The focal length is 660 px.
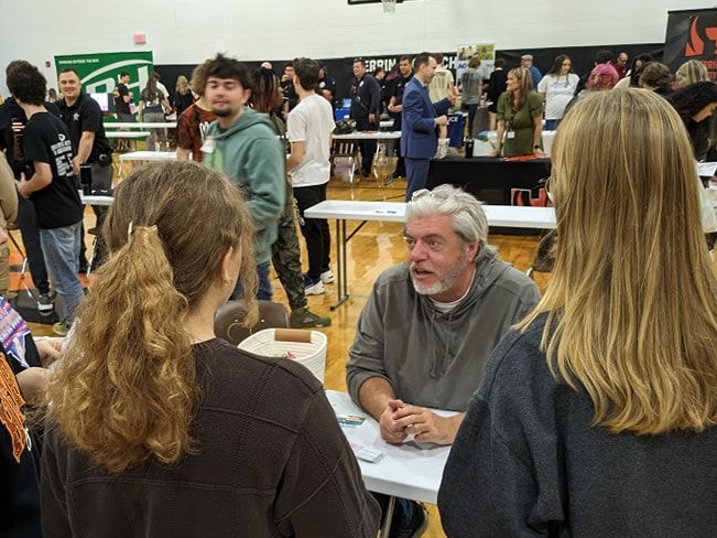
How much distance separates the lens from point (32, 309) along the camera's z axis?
182 inches

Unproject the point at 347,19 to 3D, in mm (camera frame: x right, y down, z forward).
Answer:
(-213, -4500, 11936)

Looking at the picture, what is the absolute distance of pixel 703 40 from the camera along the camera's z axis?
33.4ft

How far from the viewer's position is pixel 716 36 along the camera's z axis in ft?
33.2

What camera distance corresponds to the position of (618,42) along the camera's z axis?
1073cm

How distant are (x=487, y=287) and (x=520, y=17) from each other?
1017 centimetres

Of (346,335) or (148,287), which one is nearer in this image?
(148,287)

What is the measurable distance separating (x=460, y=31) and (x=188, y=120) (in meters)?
7.97

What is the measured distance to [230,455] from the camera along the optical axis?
84 cm

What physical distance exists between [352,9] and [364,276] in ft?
25.8

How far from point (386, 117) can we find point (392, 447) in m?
8.94

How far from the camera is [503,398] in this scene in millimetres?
928

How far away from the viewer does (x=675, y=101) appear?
4.62 meters

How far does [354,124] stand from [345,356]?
6734 millimetres

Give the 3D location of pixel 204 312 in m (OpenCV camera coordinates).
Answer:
(-0.22, 0.06, 0.91)

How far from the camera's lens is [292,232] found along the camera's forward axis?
417 centimetres

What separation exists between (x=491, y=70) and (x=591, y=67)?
4.98 feet

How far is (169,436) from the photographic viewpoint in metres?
0.79

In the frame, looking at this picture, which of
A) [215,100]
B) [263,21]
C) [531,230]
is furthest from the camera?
[263,21]

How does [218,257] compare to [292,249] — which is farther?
[292,249]

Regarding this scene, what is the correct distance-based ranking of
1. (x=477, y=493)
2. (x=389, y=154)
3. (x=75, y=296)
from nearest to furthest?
(x=477, y=493) < (x=75, y=296) < (x=389, y=154)

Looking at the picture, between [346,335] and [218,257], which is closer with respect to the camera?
[218,257]

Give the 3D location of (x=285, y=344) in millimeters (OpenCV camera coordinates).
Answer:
(-224, 230, 2014)
